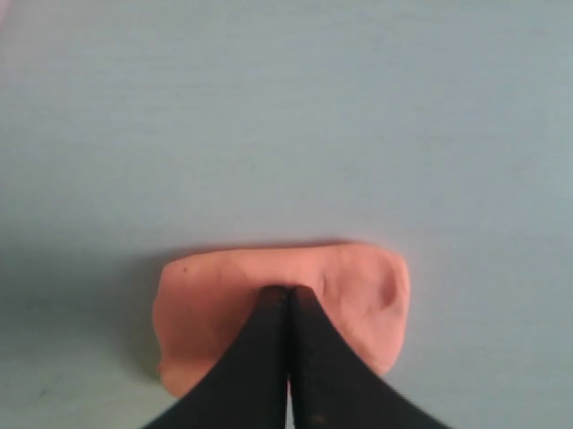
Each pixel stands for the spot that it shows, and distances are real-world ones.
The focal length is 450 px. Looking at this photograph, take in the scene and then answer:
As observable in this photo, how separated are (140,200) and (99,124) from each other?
22 millimetres

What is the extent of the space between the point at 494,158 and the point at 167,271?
92mm

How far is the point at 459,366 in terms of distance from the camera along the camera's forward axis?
5.60 inches

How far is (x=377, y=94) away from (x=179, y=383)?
9.4cm

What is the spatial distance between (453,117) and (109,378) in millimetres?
125

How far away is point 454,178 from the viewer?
121 mm

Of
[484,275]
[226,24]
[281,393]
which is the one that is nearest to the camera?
[281,393]

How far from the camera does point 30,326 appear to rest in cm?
13.1

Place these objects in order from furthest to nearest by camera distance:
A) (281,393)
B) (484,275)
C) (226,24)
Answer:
(484,275), (226,24), (281,393)

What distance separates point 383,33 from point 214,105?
0.045 m

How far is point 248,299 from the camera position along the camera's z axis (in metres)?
0.119

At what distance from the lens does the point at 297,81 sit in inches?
4.36

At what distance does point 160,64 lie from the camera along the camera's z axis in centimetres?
10.8

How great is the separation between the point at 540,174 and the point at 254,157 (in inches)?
3.03

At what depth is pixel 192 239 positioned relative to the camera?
0.124 meters

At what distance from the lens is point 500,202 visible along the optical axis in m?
0.124

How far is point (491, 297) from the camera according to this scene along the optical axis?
13.4cm

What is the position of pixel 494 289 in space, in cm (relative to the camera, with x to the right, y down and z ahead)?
(6.1, 2.2, 13.3)

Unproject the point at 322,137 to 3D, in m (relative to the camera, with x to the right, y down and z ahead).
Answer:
(0.009, -0.020, 0.116)

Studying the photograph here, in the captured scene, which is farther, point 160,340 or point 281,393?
point 160,340

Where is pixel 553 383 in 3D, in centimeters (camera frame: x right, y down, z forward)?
(8.5, 5.3, 14.6)

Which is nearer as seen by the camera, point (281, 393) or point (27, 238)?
point (281, 393)
